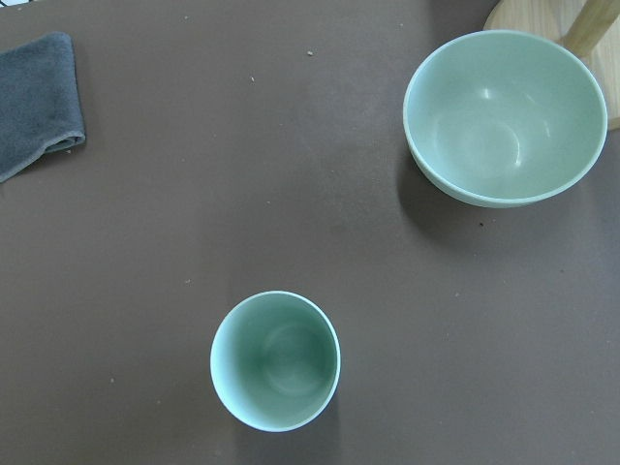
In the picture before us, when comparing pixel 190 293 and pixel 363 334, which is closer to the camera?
pixel 363 334

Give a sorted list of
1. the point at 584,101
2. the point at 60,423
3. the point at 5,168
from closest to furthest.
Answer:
the point at 584,101 → the point at 60,423 → the point at 5,168

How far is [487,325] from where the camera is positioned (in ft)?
1.064

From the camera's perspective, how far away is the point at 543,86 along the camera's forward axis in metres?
0.331

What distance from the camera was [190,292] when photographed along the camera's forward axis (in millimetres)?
359

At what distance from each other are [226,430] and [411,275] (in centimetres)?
17.9

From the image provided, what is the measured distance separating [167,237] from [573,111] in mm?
324

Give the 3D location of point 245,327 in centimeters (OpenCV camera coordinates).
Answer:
(-4.4, 6.5, 29.8)

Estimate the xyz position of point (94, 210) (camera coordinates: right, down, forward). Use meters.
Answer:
(-0.188, -0.018, 0.389)

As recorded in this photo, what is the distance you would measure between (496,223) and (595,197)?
0.077m

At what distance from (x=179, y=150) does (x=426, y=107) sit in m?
0.212

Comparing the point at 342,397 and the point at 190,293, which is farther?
the point at 190,293

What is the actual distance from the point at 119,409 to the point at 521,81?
0.394 m

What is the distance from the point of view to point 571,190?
1.126 feet

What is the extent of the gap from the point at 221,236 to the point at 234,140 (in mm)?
86

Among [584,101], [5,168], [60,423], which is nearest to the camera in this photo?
[584,101]

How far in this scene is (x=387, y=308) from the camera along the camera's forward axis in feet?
1.104

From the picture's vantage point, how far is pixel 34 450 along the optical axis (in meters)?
0.340

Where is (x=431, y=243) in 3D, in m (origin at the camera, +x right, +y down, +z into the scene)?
(0.093, 0.010, 0.345)

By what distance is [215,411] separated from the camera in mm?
332

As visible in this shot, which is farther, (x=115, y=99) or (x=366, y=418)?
(x=115, y=99)

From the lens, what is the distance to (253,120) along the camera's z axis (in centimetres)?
39.3

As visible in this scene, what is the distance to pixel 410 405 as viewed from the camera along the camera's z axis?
317 millimetres
